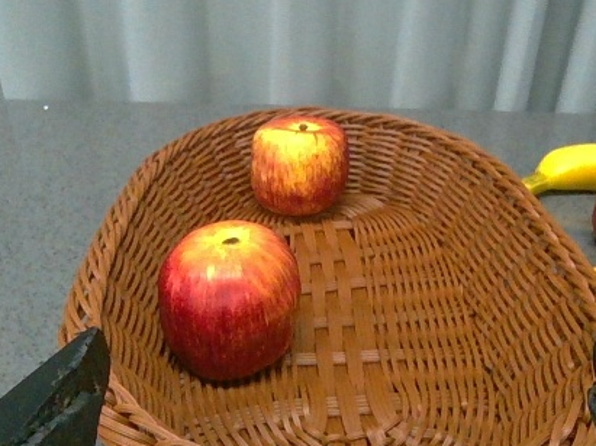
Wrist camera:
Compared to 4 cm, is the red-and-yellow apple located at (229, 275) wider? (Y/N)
Y
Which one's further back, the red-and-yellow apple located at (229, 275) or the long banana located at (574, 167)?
long banana
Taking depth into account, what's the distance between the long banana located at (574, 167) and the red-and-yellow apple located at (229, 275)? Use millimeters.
350
